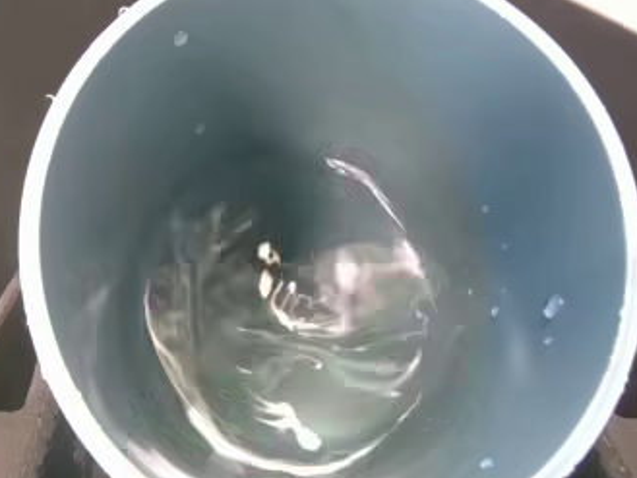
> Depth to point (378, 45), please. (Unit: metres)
0.093
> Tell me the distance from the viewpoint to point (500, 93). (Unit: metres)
0.088
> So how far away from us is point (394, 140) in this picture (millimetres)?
110
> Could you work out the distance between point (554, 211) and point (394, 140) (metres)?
0.033
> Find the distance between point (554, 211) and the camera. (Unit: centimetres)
8.6
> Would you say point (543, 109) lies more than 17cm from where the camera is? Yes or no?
no
